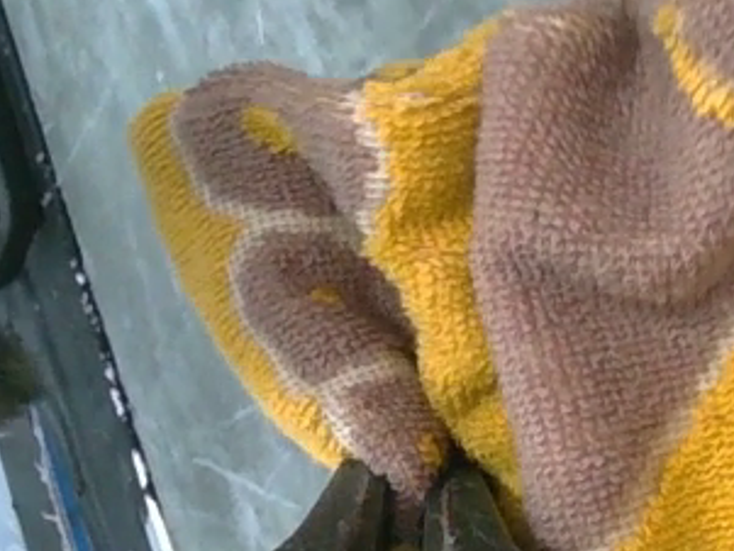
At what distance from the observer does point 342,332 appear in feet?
0.433

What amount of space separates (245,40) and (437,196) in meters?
0.120

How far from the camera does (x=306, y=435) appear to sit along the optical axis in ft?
0.444

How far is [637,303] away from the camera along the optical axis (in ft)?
0.378

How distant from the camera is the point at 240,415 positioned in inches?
10.04

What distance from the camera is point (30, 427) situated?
0.373 metres

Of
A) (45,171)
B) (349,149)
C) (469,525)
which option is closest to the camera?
(469,525)

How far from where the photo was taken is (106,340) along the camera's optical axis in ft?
1.058

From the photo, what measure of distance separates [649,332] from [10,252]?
286 mm

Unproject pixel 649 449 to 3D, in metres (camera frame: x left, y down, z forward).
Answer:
(-0.032, 0.019, 0.115)

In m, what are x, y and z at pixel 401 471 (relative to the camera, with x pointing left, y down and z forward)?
(-0.004, 0.024, 0.128)

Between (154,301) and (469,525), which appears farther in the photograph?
(154,301)

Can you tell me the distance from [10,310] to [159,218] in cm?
24.9

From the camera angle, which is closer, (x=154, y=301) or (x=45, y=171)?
(x=154, y=301)

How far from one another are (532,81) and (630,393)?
0.120ft

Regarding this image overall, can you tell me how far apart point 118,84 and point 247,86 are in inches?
6.44

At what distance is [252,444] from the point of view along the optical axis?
0.252 metres

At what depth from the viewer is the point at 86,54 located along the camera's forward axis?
12.11 inches

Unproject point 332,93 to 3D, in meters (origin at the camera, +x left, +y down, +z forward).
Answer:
(0.004, -0.021, 0.129)

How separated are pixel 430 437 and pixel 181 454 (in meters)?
0.170

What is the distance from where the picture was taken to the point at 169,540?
0.983 ft

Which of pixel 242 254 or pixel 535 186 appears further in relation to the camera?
pixel 242 254

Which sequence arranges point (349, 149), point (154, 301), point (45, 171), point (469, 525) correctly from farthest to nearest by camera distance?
point (45, 171)
point (154, 301)
point (349, 149)
point (469, 525)
